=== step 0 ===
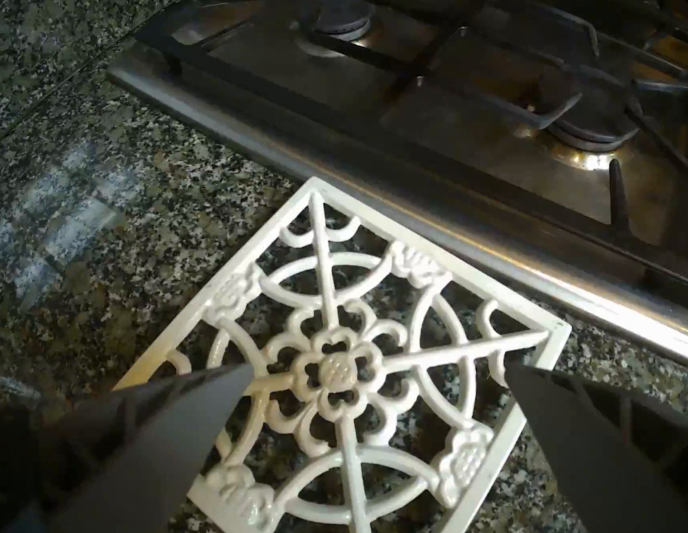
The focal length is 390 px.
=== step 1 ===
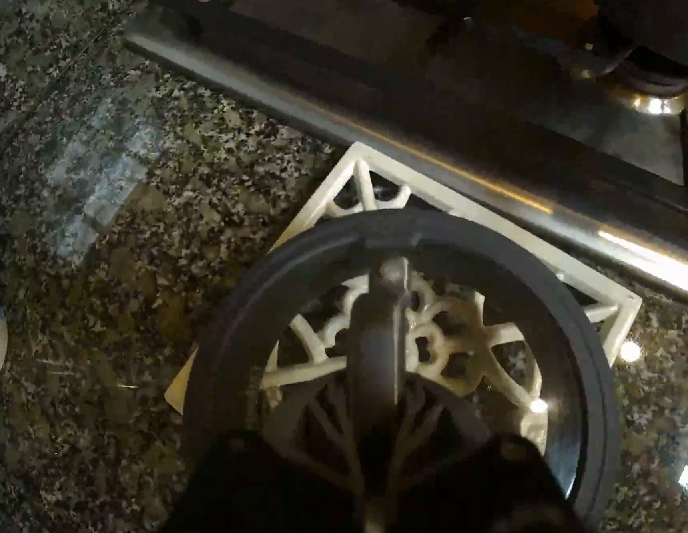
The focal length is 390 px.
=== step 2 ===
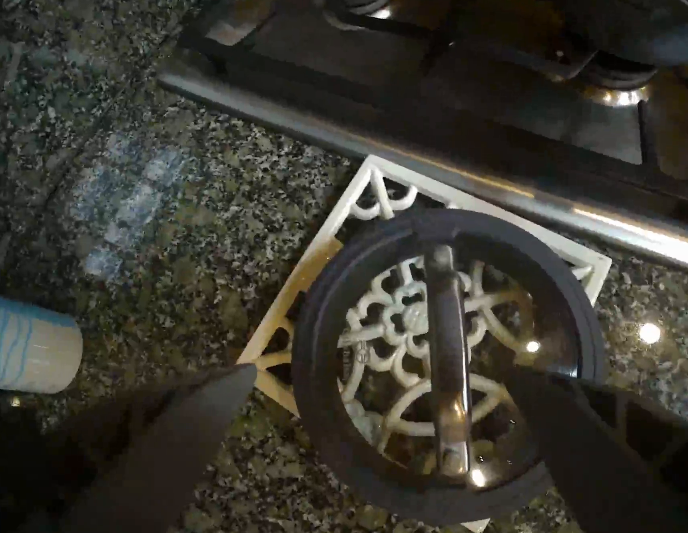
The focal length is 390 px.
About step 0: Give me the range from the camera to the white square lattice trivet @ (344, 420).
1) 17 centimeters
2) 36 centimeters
1)
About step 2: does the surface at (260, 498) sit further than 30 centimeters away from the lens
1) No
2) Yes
1)
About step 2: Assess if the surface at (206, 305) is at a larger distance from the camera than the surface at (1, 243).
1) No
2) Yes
1)
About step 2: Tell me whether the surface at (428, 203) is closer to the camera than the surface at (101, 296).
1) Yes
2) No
1)
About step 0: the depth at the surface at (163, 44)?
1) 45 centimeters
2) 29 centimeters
2)
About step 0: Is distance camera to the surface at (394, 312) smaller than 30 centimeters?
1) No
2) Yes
2)
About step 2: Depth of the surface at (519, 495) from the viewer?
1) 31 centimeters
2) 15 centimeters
2)
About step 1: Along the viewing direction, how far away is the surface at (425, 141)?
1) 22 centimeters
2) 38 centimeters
1)
